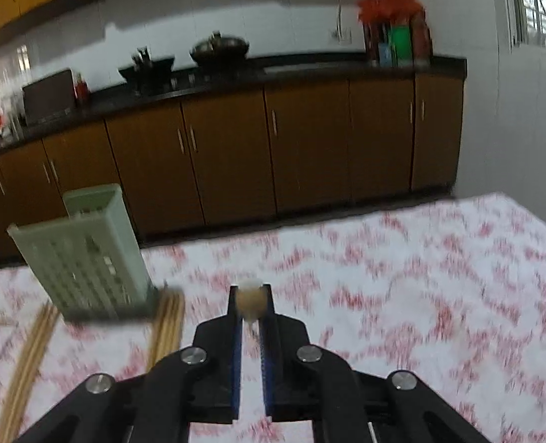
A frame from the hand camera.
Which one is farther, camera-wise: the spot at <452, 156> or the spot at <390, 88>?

the spot at <452, 156>

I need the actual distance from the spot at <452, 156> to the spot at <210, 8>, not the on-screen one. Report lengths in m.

1.73 m

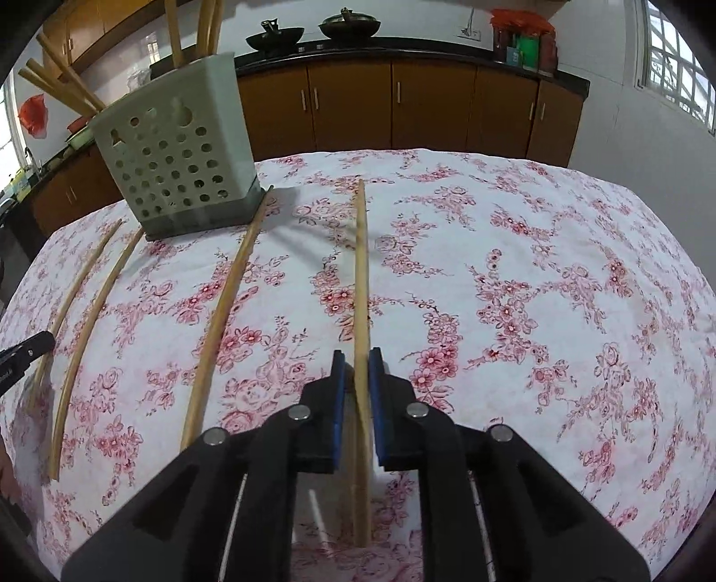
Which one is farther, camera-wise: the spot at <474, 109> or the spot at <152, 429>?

the spot at <474, 109>

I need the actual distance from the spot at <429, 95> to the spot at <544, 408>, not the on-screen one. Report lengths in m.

1.38 m

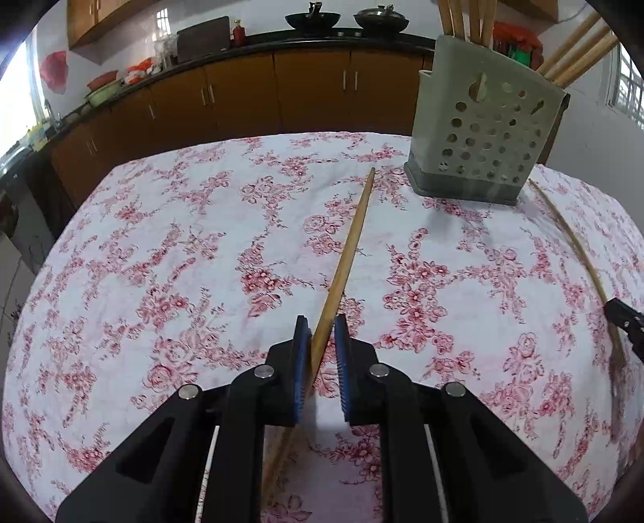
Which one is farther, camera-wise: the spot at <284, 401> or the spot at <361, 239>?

the spot at <361, 239>

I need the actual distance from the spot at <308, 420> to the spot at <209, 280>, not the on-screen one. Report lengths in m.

0.11 m

